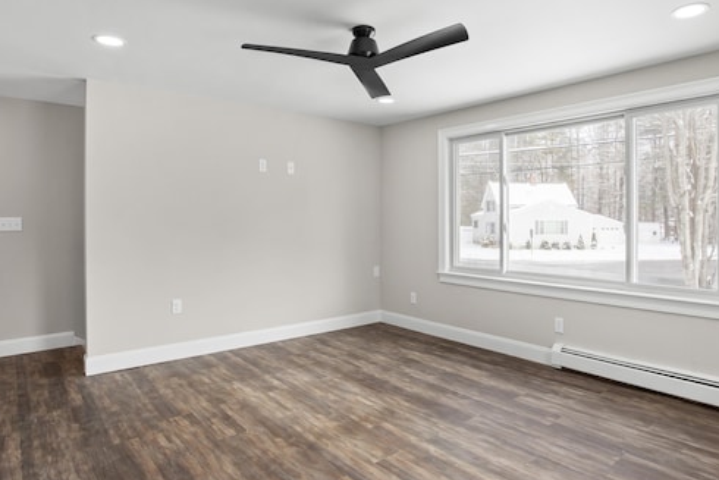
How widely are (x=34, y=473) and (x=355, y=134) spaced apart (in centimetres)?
412

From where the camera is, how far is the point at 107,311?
4.05 meters

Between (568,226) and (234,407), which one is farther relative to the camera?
(568,226)

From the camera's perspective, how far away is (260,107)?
476 centimetres

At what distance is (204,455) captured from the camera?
260 cm

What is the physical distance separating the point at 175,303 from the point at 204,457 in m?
2.05

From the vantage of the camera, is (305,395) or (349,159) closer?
(305,395)

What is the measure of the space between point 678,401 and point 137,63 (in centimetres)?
449

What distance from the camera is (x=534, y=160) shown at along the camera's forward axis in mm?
4161

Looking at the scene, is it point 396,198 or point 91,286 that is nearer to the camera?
point 91,286

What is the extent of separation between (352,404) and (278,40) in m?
2.44

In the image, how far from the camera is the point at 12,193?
4.66 meters

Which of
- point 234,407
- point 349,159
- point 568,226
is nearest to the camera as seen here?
point 234,407

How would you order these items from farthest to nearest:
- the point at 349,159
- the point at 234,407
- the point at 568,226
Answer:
the point at 349,159, the point at 568,226, the point at 234,407

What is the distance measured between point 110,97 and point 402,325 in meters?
3.64

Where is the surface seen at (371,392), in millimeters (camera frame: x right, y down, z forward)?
(100, 1105, 3429)

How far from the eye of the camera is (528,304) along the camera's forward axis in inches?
161

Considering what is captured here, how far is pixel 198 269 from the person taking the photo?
4476mm

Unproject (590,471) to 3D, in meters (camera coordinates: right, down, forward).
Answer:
(1.14, 1.14, 2.25)

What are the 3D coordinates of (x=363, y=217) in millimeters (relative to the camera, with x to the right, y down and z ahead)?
(56, -269, 5561)

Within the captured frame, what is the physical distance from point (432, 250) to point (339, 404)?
2.28 metres

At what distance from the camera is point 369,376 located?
377 centimetres

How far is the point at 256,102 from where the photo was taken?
15.0 feet
